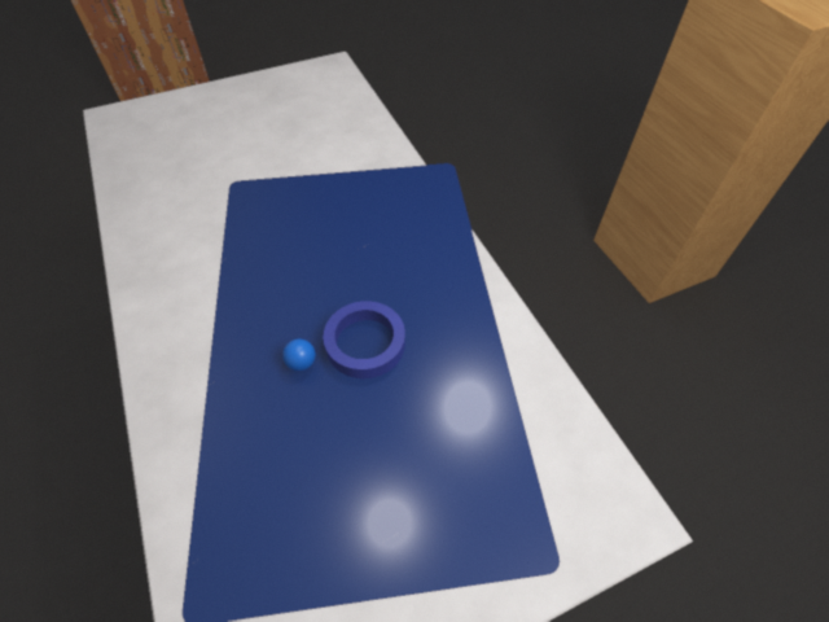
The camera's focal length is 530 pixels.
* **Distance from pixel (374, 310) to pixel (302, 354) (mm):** 114 millimeters
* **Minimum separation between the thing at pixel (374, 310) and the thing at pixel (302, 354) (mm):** 14 millimeters
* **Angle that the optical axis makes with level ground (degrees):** 54°
